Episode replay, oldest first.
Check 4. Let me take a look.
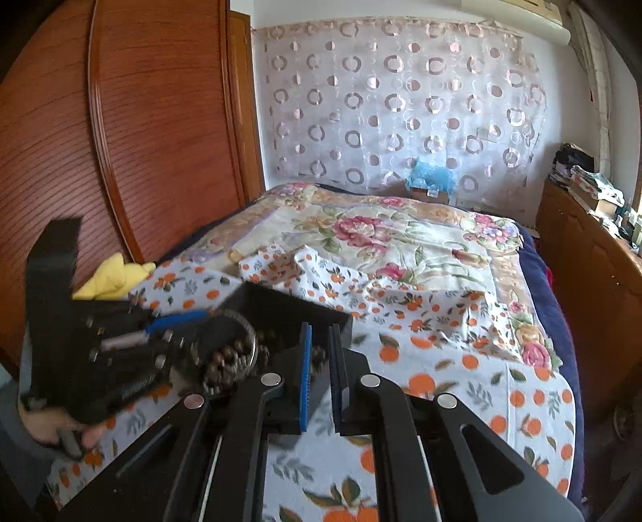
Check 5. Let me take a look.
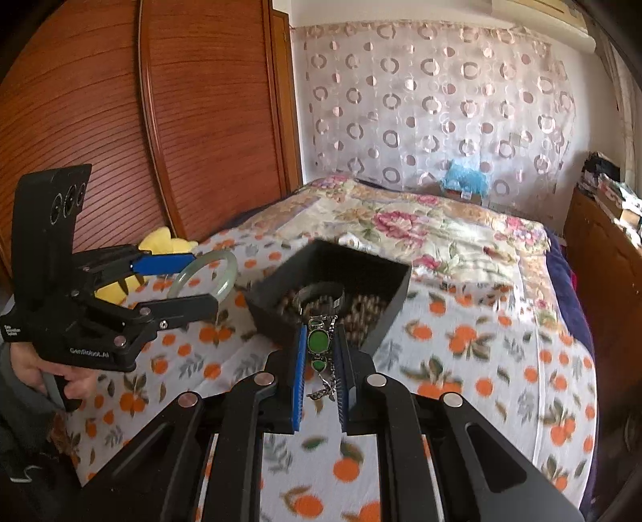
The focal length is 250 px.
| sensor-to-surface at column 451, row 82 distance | 1.2 m |
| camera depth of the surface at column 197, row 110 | 0.8 m |
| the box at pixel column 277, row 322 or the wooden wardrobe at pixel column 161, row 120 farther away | The wooden wardrobe |
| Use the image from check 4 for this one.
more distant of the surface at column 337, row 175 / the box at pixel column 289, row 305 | The surface at column 337, row 175 |
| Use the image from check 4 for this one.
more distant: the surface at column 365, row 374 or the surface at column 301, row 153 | The surface at column 301, row 153 |
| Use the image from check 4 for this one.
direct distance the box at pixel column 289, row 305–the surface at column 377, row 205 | 1.1 m |
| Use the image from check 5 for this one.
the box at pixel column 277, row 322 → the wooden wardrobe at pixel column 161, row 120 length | 0.9 m |
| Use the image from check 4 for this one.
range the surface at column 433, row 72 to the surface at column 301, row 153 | 1.3 m |
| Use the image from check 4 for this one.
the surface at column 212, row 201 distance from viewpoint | 1.1 m |
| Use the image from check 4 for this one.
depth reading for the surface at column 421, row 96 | 1.4 m |
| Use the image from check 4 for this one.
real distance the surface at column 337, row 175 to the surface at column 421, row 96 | 1.0 m |
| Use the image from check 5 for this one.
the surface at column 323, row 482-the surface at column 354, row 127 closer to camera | The surface at column 323, row 482 |
